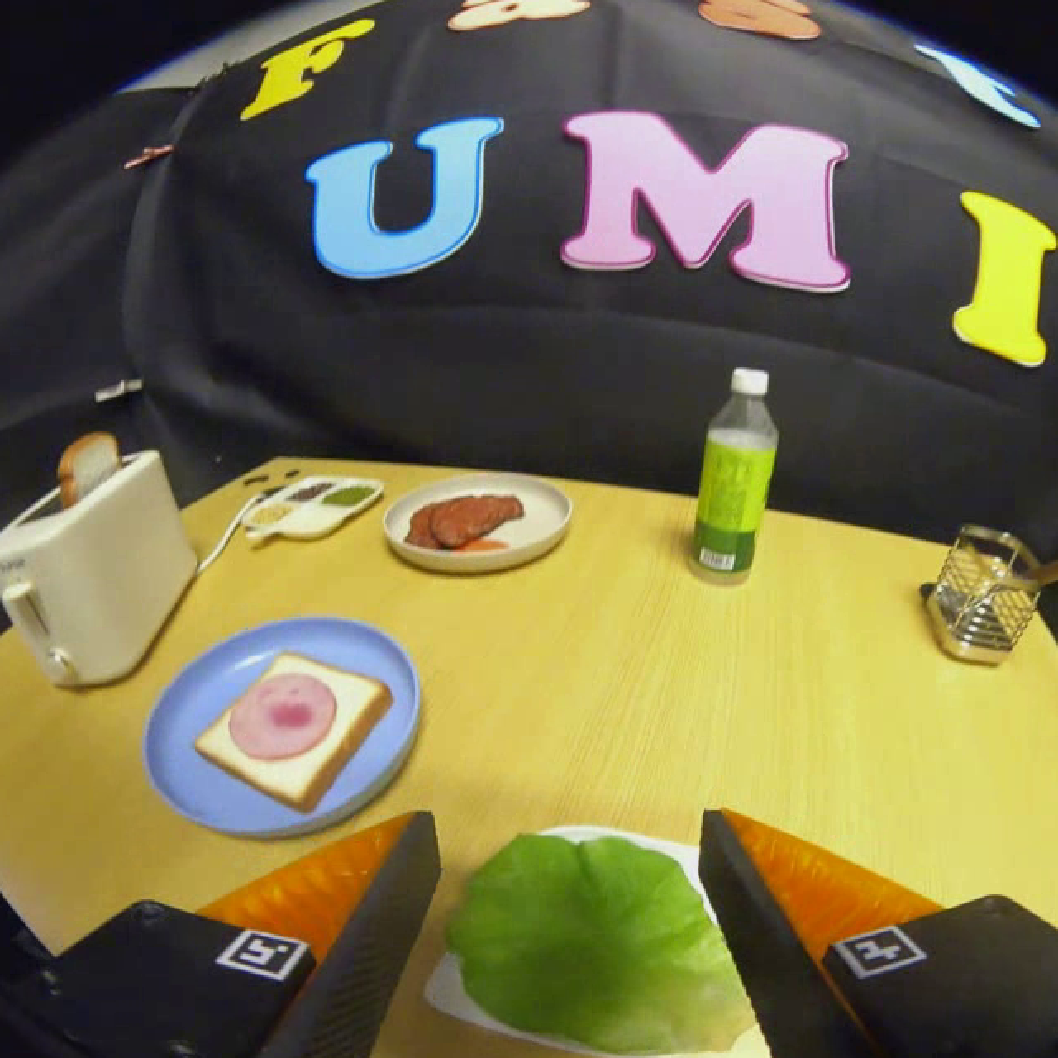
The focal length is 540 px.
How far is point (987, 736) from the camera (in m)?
0.313
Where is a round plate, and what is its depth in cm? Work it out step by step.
Pixel: (503, 485)
Edges: (386, 532), (570, 514)
Span in pixels = sqrt((570 - 386)^2 + (532 - 514)^2) = 185 px
Real span ≈ 20.1 cm
Distance from the camera = focal length * real span / span in pixels = 540 * 20.1 / 185 = 58.7 cm
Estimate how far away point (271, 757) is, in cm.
26.9
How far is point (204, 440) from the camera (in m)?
0.852
